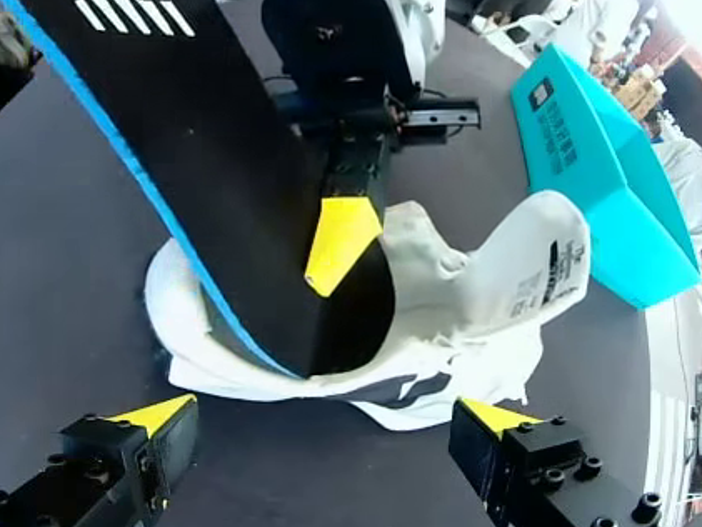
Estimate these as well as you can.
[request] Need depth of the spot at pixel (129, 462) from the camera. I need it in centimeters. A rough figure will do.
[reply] Its depth is about 6 centimetres.
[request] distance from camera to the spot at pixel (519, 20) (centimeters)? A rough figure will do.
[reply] Roughly 144 centimetres from the viewpoint.
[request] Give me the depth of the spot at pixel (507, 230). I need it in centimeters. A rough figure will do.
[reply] 17 centimetres or so.
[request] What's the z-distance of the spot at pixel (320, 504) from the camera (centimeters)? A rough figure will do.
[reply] 20 centimetres.
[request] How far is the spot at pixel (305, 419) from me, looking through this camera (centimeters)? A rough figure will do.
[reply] Depth: 22 centimetres.
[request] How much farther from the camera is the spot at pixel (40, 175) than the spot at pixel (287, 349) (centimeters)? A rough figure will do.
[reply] Approximately 8 centimetres.
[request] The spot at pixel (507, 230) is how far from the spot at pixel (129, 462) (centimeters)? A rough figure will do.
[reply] It comes to 19 centimetres.
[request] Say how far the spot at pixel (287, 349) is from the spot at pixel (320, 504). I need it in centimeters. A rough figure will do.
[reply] It's about 15 centimetres.
